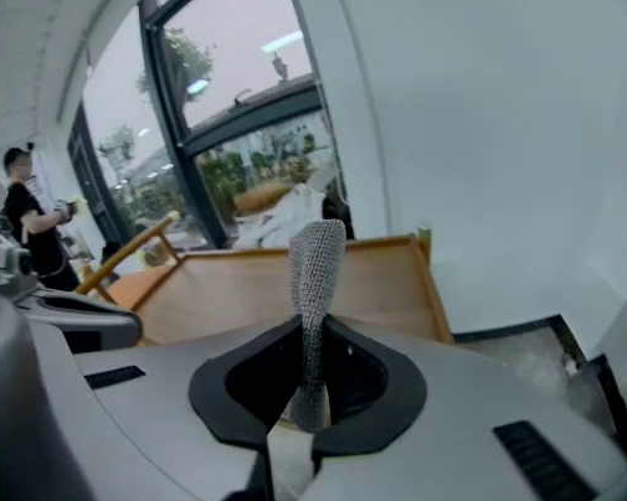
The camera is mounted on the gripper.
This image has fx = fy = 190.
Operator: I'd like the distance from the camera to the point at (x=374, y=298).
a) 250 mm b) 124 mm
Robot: a
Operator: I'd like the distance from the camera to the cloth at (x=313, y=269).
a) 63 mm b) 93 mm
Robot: b
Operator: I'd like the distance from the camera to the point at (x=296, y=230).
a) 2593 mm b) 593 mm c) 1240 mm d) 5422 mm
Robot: b
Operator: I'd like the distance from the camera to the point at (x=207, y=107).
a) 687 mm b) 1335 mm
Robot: a
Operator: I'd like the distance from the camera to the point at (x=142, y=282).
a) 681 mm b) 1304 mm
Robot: a
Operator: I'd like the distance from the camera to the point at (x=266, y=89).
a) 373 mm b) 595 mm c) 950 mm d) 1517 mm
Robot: b
